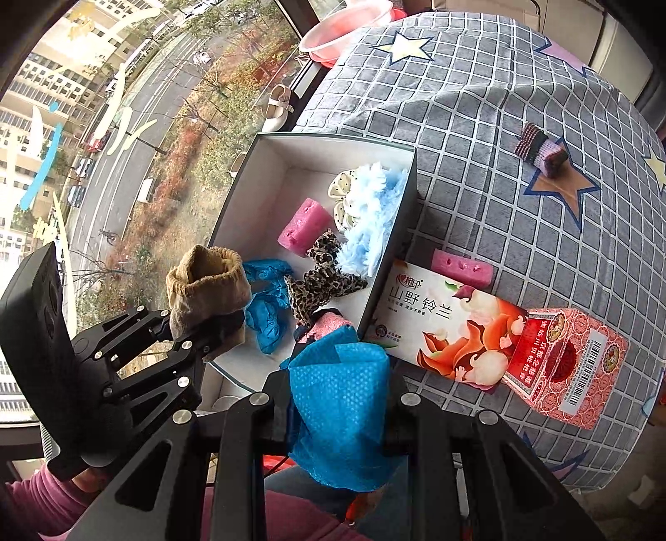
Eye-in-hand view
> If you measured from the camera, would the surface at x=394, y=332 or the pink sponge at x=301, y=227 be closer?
It looks like the surface at x=394, y=332 is nearer.
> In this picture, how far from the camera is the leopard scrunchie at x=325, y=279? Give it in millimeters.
About 290 millimeters from the camera.
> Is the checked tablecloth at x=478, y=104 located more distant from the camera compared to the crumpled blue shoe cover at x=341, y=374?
Yes.
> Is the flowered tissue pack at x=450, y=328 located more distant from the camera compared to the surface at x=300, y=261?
No.
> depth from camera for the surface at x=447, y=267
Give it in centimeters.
Roughly 25.2 centimeters.
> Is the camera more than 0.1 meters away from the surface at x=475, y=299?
Yes.
